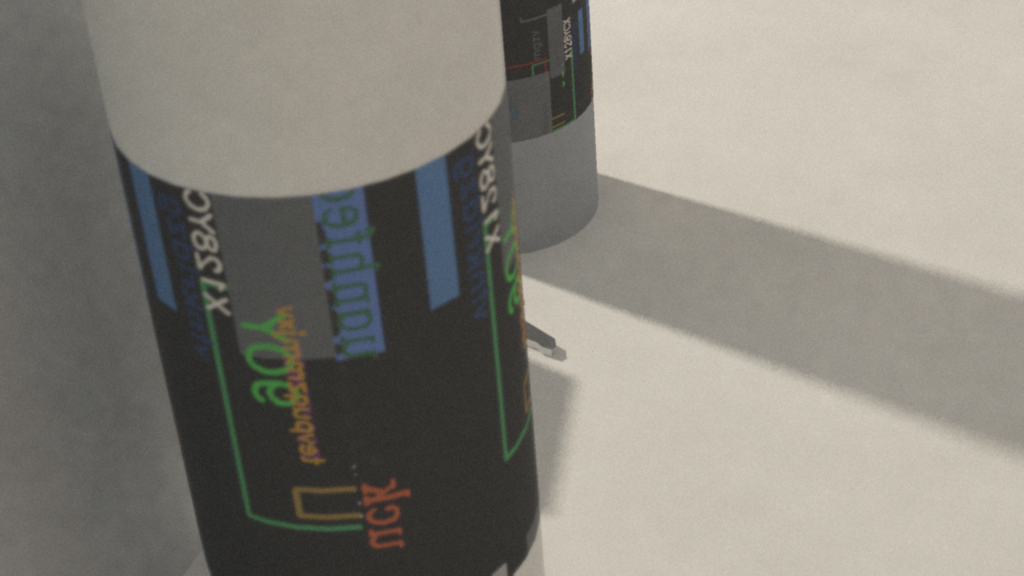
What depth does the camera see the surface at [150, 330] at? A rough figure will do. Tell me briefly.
Roughly 17in from the viewpoint.
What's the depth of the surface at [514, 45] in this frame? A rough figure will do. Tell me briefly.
Close to 21in.
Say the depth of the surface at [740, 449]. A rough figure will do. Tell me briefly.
About 19in from the camera.
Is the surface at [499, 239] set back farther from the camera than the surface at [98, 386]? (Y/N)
N.
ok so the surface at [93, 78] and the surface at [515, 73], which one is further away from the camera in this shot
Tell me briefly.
the surface at [515, 73]
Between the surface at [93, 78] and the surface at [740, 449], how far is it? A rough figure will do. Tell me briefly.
I get 8in.
